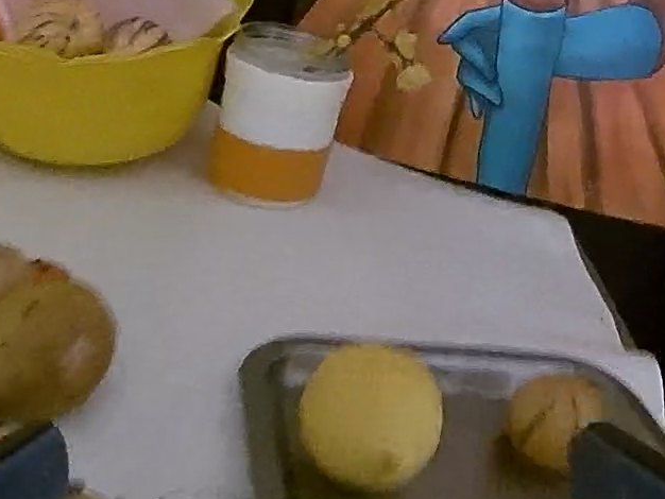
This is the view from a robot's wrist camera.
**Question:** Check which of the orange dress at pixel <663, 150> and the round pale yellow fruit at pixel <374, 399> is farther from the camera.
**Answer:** The orange dress.

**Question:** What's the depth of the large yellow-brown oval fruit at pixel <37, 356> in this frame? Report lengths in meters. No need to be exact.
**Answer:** 0.28 meters.

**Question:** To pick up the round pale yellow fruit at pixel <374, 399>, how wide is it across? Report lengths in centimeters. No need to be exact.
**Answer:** 6 centimeters.

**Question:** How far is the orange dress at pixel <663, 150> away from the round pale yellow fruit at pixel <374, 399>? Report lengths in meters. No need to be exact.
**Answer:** 0.72 meters.

